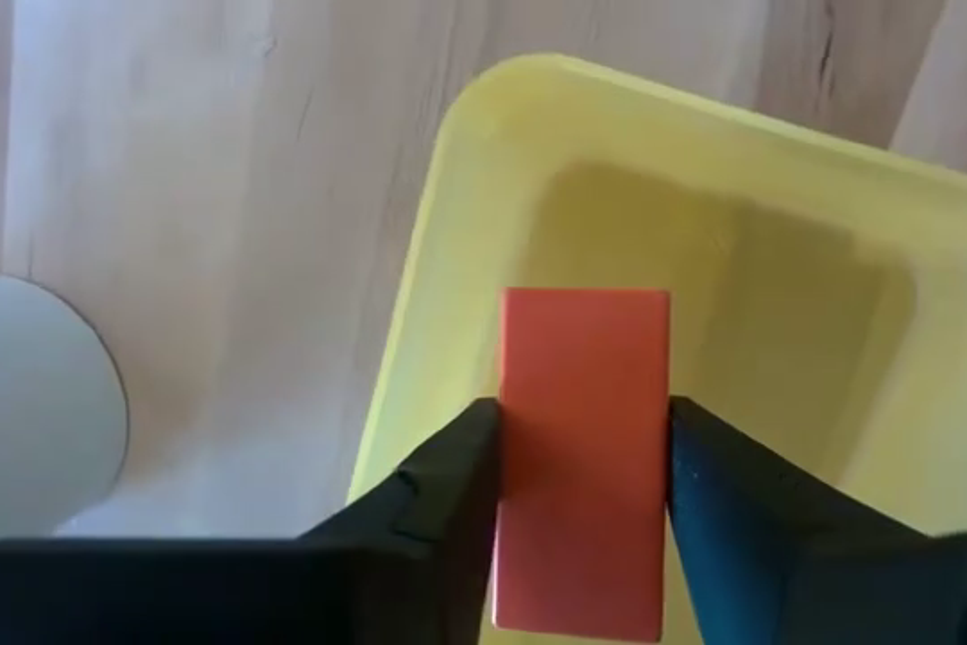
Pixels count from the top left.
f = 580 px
- How far up or down in the gripper frame must the TCP shift to be aligned with the red oblong block at (584, 391)? I need it in cm.
- Estimate: 1.1 cm up.
- Depth to the red oblong block at (584, 391), please. I need it in cm.
- Depth: 9.9 cm.
